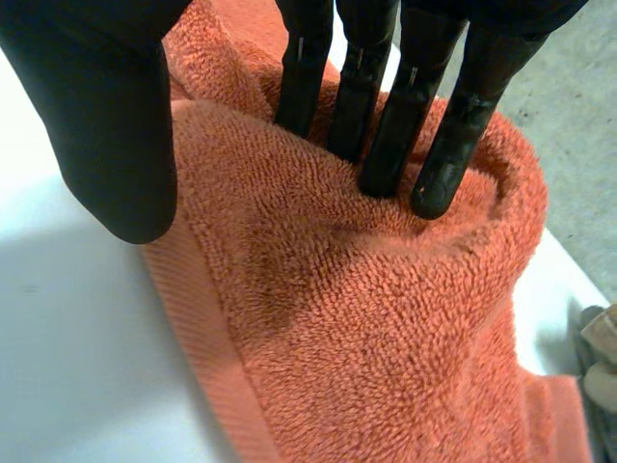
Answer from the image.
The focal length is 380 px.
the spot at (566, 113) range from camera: 0.54 metres.
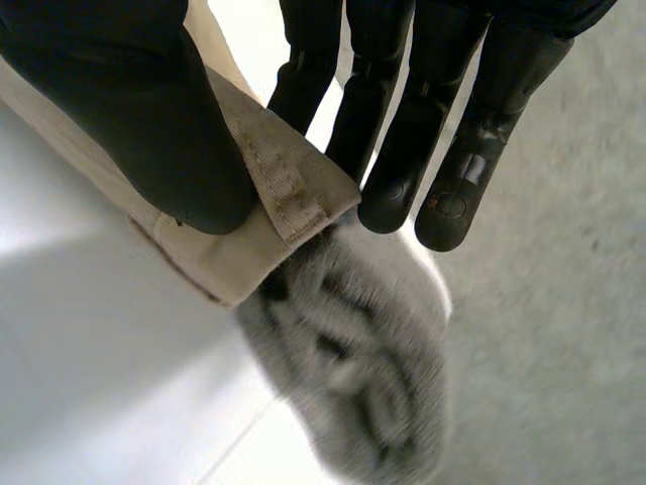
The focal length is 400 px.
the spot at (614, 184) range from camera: 0.51 metres.
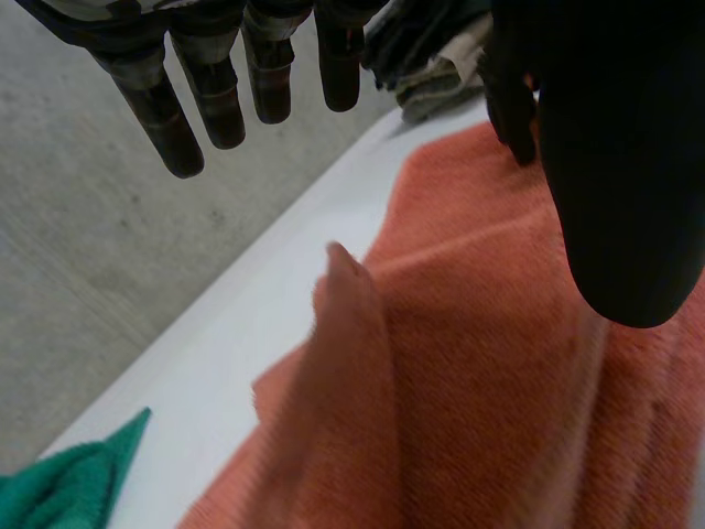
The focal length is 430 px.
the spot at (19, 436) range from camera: 0.53 metres.
